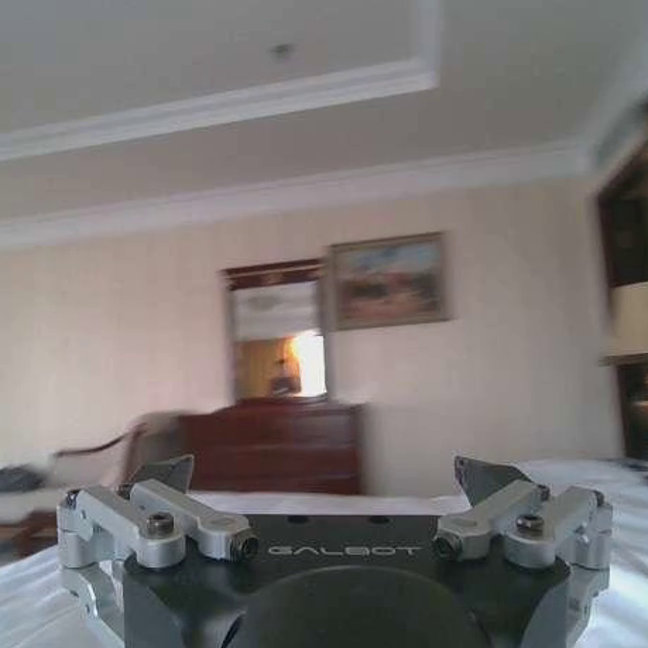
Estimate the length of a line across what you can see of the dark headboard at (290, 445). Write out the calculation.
True size ≈ 108.7 cm
Edge pixels: (180, 443), (358, 447)
Apparent size = √((358 - 180)² + (447 - 443)²) = 178 px
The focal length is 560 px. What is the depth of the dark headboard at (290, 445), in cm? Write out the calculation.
Depth = focal length · true size / apparent size = 560 · 108.7 / 178 = 342.0 cm
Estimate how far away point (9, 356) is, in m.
4.19
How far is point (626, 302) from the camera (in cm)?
223.3
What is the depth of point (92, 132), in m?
3.11
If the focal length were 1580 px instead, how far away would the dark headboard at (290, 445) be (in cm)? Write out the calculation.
Depth = focal length · true size / apparent size = 1580 · 108.7 / 178 = 964.9 cm
